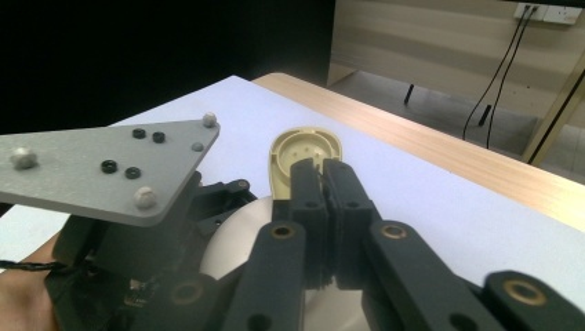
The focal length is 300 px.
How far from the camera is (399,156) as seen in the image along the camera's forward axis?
35.0cm

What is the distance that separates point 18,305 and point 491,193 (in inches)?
14.12

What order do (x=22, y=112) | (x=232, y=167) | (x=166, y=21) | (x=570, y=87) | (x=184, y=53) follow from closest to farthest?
(x=232, y=167) → (x=22, y=112) → (x=166, y=21) → (x=184, y=53) → (x=570, y=87)

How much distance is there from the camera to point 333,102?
501 mm

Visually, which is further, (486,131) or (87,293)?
(486,131)

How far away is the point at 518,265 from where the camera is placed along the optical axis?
0.237 meters

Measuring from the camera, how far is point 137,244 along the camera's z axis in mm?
98

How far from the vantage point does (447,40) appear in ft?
4.016

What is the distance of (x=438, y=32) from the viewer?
48.60 inches

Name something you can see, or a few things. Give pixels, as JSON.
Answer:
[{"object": "yellow lid", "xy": [304, 146]}]

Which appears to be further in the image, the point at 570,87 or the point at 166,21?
the point at 570,87

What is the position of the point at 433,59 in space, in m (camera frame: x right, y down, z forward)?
(0.619, -0.460, 1.303)

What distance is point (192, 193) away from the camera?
11.6cm

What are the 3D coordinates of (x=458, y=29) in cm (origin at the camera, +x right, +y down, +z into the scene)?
(66.0, -53.7, 117.9)

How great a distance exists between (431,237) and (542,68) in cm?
119.9

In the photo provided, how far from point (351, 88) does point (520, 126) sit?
2.960 feet

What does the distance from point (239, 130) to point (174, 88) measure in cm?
52.4

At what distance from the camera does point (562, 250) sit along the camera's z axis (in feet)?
0.805
